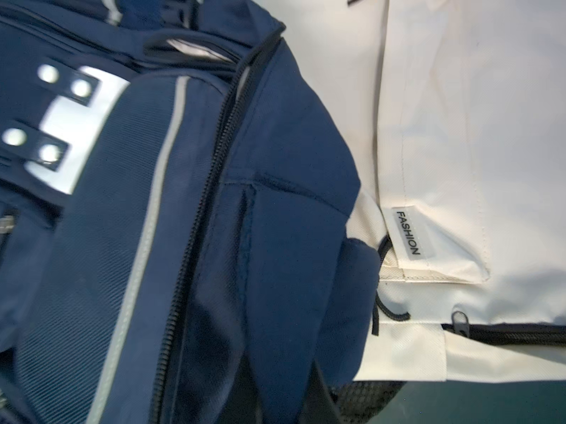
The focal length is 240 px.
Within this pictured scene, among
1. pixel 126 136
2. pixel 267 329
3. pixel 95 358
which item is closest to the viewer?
pixel 267 329

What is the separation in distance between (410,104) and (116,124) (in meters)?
0.209

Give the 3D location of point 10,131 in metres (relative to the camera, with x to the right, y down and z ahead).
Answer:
(-0.170, -0.046, 0.134)

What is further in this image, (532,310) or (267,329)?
(532,310)

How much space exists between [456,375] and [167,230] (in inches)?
8.29

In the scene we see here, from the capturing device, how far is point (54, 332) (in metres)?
0.108

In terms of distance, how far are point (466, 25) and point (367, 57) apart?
0.075 m

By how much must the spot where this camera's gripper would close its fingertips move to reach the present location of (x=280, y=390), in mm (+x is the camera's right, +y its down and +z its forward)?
(1, -3, -28)

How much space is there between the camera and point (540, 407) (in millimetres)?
198

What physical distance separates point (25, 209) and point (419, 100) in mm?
280

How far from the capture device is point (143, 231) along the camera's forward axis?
0.371 ft

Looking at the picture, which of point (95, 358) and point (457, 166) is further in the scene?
point (457, 166)

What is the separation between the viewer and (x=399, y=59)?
0.648 feet

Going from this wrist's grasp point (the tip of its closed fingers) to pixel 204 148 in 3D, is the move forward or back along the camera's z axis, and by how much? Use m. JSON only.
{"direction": "forward", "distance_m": 0.025}

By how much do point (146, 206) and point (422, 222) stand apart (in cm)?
18.4

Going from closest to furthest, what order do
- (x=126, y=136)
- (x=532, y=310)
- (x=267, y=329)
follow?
(x=267, y=329) → (x=126, y=136) → (x=532, y=310)

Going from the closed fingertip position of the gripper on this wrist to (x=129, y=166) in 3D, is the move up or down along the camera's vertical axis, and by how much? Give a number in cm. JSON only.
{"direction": "up", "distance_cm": 7.2}

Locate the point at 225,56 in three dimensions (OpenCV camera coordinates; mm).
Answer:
(-38, -94, 149)

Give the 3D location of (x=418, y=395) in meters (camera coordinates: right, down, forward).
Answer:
(0.102, 0.130, 0.192)

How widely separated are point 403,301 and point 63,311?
208mm

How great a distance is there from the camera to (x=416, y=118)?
0.629ft

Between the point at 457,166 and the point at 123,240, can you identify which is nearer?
the point at 123,240

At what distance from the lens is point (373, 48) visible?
203 millimetres

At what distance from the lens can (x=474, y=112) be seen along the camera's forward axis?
0.620ft

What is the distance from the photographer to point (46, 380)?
0.104 meters

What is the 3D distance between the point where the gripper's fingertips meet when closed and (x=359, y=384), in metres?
0.129

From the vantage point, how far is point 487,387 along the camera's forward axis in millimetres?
199
